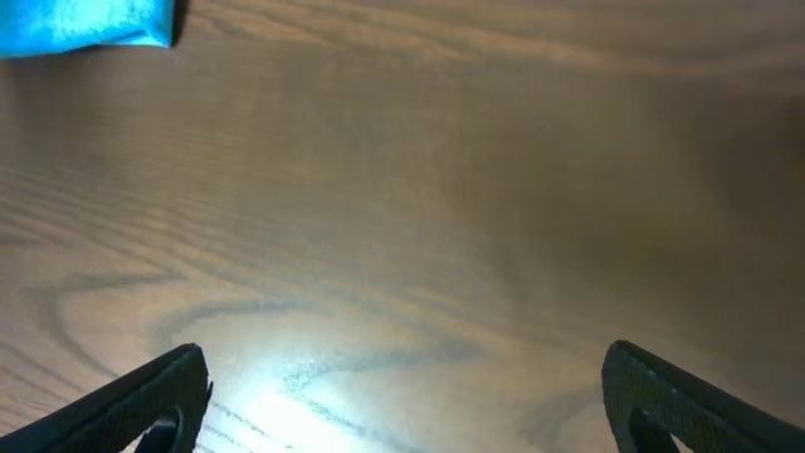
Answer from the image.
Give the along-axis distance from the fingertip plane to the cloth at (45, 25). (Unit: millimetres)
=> 251 millimetres
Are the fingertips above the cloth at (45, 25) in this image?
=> No
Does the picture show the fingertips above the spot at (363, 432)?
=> Yes
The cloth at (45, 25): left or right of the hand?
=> Left
